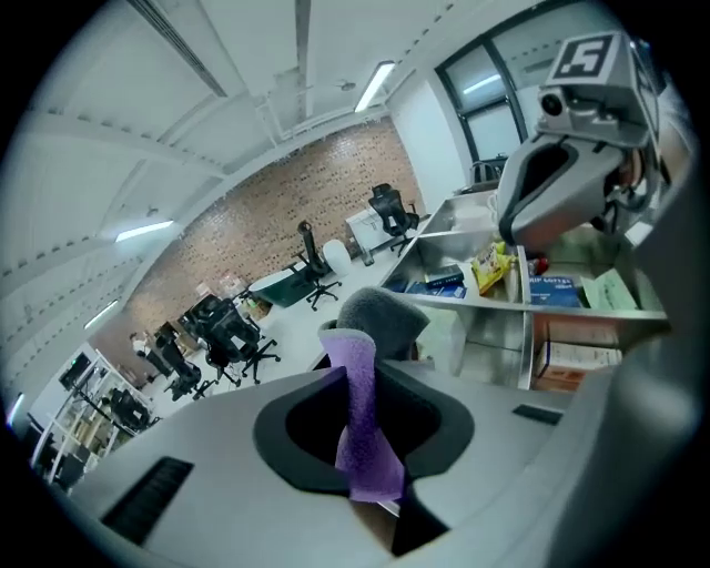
Checking: how far is the surface at (457, 279) from the surface at (375, 130)? (in meters) Reply in plain English. -> That's roughly 3.88 metres.
Not the pixel distance, the real one: how far is the surface at (316, 313) from the surface at (485, 173)? (in meters) Reply in plain English. -> ~2.92 metres
Range to the surface at (457, 279)? (in meters) Reply in plain English. -> It's 0.31 metres away.
How far apart are the surface at (234, 331) and the surface at (286, 283) in real space, point to point? (in meters) Reply in plain English. -> Around 1.24 metres, point to point.
Tell me how far into the scene the surface at (422, 174) sits, measured from the camera. (in meters) Reply in plain English. -> That's 3.07 metres.
Report the depth value at the surface at (316, 313). (in meters) Reply in plain English. -> Close to 2.44 metres.
At what distance from the camera does the surface at (485, 173) appear? (in meters) Reply in plain English. -> Approximately 1.51 metres.
